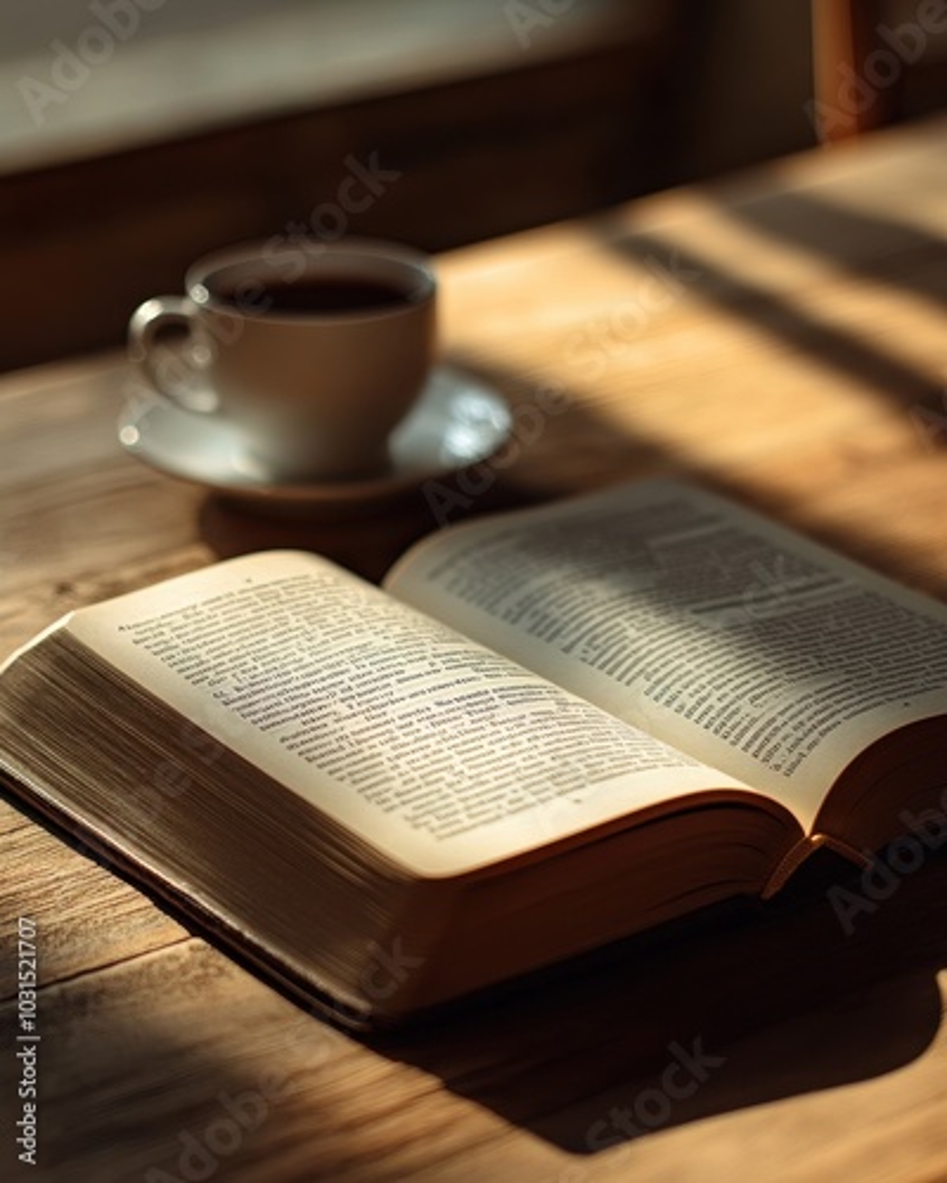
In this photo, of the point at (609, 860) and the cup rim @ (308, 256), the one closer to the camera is the point at (609, 860).
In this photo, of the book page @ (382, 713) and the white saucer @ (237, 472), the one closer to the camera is the book page.
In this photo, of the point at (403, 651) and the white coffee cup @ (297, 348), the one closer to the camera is the point at (403, 651).
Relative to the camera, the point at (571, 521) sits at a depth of 113.4 cm.
